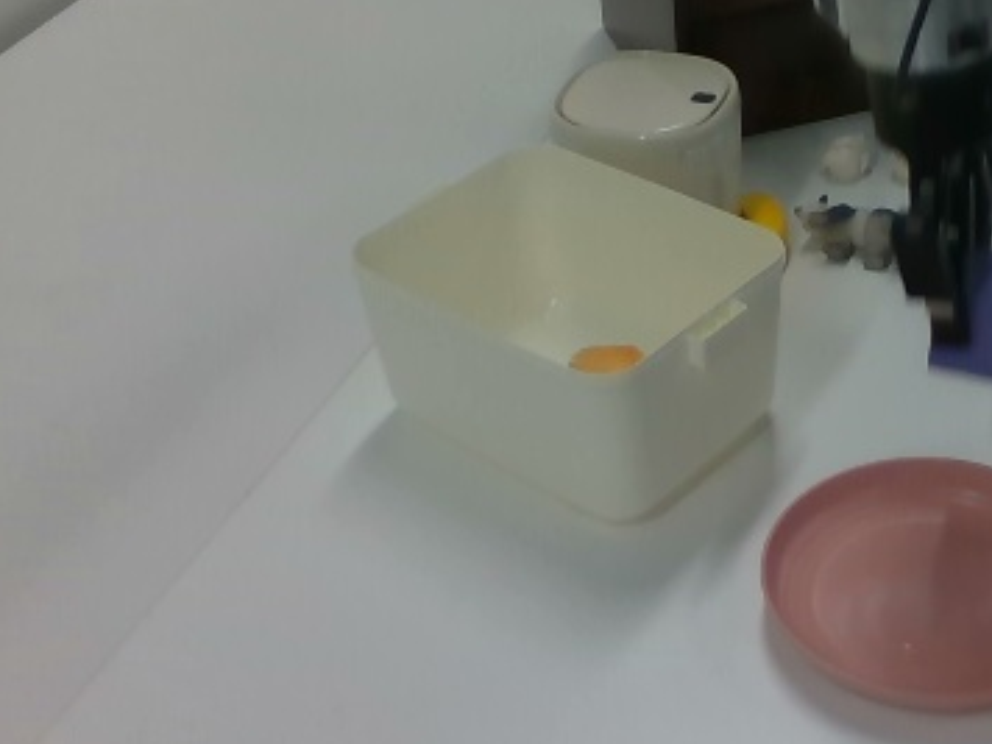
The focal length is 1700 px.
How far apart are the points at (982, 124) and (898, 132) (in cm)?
4.4
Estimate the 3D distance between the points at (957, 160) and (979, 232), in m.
0.084
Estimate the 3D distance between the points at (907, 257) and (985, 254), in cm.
10.5
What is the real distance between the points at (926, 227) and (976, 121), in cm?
6.2
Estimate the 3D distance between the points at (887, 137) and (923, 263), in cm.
7.1
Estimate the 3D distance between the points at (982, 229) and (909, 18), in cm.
18.2
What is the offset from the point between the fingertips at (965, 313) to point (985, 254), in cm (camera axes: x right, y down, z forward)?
1.2, -3.5, 0.4
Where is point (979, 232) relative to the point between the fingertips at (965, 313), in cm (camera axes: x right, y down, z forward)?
0.8, -4.8, -0.2
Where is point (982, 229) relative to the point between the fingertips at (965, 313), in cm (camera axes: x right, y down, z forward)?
0.9, -4.9, -0.4
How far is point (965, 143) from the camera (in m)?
0.909
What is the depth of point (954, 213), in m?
0.940
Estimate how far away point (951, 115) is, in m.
0.900
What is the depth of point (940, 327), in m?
0.973
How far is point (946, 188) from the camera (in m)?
0.922
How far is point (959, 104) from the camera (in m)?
0.897
